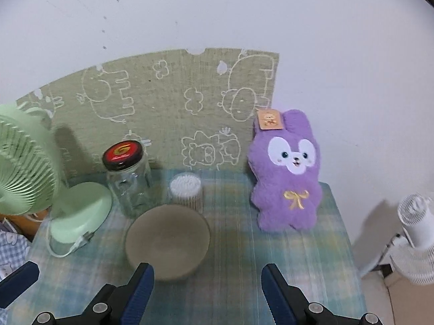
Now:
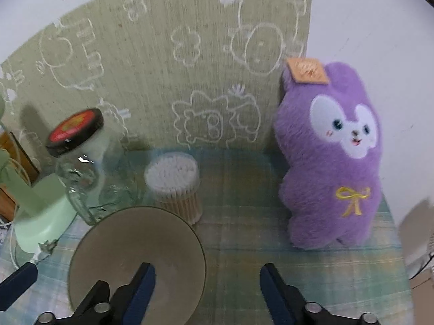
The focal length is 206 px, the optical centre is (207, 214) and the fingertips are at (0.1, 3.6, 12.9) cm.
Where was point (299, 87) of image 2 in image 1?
[262, 132]
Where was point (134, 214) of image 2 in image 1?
[168, 209]
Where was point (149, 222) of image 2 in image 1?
[175, 213]
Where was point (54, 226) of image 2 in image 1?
[92, 221]
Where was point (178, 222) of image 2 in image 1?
[195, 214]
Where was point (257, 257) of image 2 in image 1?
[239, 237]
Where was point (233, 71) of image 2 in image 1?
[222, 119]
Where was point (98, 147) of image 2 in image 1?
[141, 167]
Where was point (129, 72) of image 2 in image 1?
[153, 114]
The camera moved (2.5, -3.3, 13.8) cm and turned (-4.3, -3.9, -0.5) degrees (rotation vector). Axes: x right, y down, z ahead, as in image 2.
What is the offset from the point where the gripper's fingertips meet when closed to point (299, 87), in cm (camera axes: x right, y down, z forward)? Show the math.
In image 1: (262, 132)
Lens distortion: too large to triangulate
Depth by eye ≈ 16.3 cm
Right of the camera ≈ 9.3 cm
Down from the camera ≈ -12.8 cm
Offset = (right, down, depth) − fingertips = (9.3, -12.8, 16.3) − (0.1, 3.6, 12.9) = (9.2, -16.4, 3.4) cm
Between the fingers? no
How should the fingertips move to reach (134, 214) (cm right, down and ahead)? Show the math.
In image 1: (168, 209)
Lens distortion: small
With the camera's turn undone = (168, 209) rotated by (4.3, 3.9, 0.5) degrees = (182, 193)
Disparity in x = 182 − 134 = 48 px
Pixels from centre = 182 − 207 = -25 px
Depth = (focal length × move right − pixels from centre × move ahead) ÷ disparity = (206 × 2.5 − (-25) × 13.8) ÷ 48 = (515 − (-345)) ÷ 48 = 860 ÷ 48 = 17.9 cm
Right of the camera ≈ -6.6 cm
Down from the camera ≈ 0.0 cm
Offset = (right, down, depth) − fingertips = (-6.6, 0.0, 17.9) − (0.1, 3.6, 12.9) = (-6.7, -3.6, 5.0) cm
Between the fingers? no
